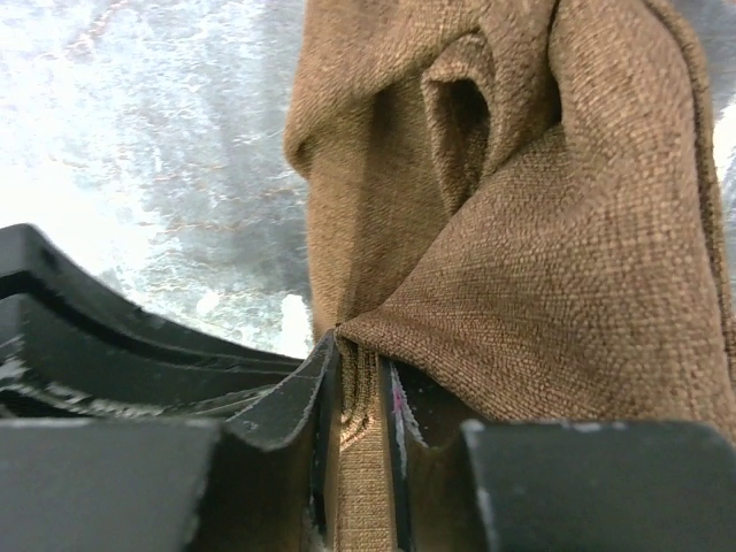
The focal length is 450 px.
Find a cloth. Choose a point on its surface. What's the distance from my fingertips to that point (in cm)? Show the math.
Where the fingertips would meet: at (359, 340), depth ≈ 14.9 cm
Cloth: at (504, 155), depth ≈ 10.2 cm
Forward = object depth - fingertip depth = 10.2 - 14.9 = -4.7 cm
Right of the fingertips ≈ 3.3 cm
Down from the fingertips ≈ -4.8 cm
Total distance = √(forward² + right² + down²) = √((-4.7)² + 3.3² + (-4.8)²) = 7.5 cm
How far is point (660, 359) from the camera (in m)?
0.080
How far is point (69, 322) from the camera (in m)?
0.106
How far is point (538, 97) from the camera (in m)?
0.094
